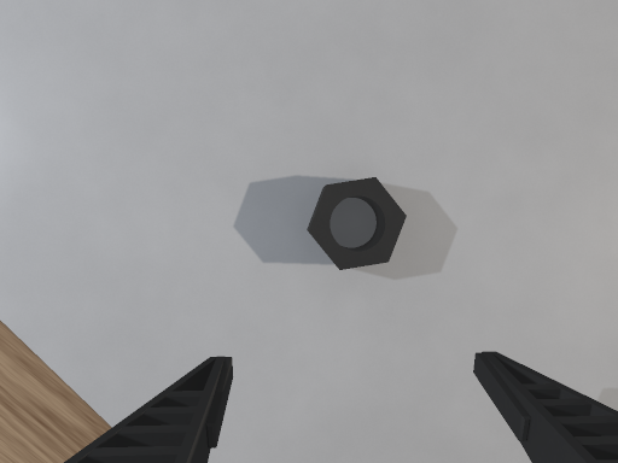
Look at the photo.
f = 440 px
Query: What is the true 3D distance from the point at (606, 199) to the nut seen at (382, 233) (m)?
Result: Roughly 0.119 m in a straight line.
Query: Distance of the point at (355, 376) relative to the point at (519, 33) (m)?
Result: ~0.187 m
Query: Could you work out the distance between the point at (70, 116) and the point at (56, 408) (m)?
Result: 0.141 m
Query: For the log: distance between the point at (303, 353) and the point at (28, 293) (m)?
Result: roughly 0.135 m
